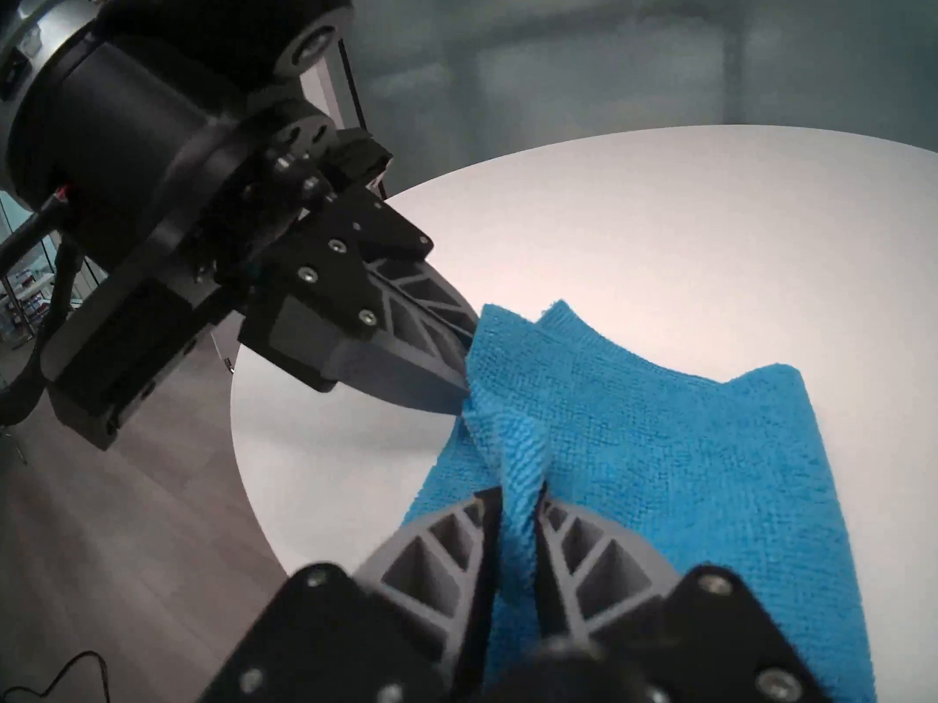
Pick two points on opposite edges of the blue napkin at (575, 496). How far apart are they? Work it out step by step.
Actual span ≈ 12.7 cm
Edges: (427, 477), (845, 531)
Apparent span = √((845 − 427)² + (531 − 477)²) = 421 px
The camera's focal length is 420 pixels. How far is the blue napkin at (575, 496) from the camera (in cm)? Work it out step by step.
Distance from the camera = focal length × actual span ÷ apparent span = 420 × 12.7 ÷ 421 = 12.7 cm
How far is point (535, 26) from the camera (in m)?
0.80
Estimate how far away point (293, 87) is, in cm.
9.8
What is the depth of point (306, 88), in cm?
98.3
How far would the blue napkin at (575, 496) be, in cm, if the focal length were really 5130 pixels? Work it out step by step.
Distance from the camera = focal length × actual span ÷ apparent span = 5130 × 12.7 ÷ 421 = 154.8 cm
